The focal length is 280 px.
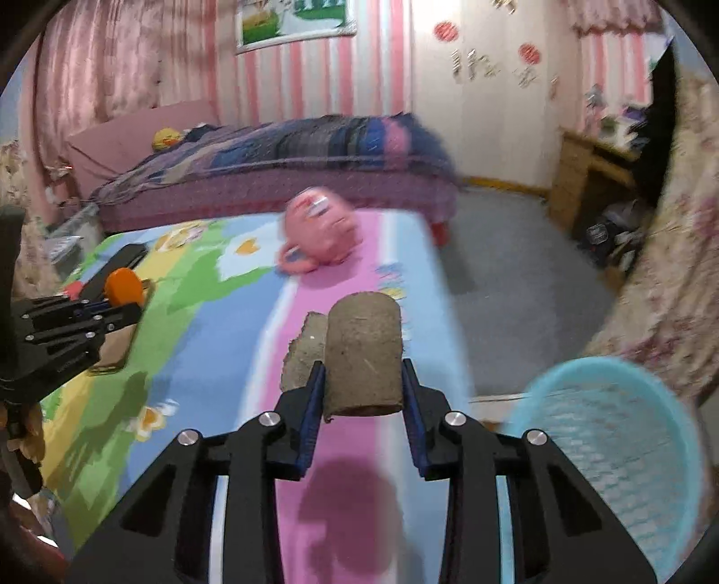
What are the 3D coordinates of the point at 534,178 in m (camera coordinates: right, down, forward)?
(1.621, -1.080, 2.035)

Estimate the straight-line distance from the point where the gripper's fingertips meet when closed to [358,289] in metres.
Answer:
0.158

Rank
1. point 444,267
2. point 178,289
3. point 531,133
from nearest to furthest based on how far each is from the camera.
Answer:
point 178,289, point 444,267, point 531,133

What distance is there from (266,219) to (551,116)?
2.659 metres

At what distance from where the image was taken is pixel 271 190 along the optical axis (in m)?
1.029

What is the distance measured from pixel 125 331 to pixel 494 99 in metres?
2.609

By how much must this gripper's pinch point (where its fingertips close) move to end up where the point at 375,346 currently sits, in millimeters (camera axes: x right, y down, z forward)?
(5, -16, -20)

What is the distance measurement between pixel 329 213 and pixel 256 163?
0.901 metres

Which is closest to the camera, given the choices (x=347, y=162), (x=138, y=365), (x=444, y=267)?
(x=138, y=365)

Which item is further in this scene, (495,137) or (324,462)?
(495,137)

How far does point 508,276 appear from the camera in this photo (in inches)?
45.07

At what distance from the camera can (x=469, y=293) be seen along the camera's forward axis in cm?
106.2

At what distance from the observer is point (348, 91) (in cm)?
228.1

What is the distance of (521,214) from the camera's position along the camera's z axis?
1.748 metres

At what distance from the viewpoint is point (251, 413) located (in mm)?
179

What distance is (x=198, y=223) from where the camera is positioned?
41.5cm

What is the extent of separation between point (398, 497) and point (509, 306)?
3.420 ft

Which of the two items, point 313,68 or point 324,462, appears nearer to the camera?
point 324,462

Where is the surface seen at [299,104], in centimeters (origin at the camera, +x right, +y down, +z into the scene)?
(-64.4, -202.4, 238.8)

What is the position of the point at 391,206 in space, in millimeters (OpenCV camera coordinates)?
(119, -337, 1016)

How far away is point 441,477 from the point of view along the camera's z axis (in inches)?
2.52

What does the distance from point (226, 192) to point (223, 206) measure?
7.0 cm

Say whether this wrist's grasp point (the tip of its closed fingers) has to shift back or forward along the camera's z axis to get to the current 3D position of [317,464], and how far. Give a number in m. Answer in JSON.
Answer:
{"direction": "forward", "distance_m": 0.022}

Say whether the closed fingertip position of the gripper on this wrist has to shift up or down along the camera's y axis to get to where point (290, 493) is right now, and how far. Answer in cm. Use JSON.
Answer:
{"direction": "down", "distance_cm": 8.7}

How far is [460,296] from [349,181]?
61.8 centimetres

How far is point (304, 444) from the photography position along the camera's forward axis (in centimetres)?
7.1

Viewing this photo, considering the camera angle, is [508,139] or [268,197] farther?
[508,139]
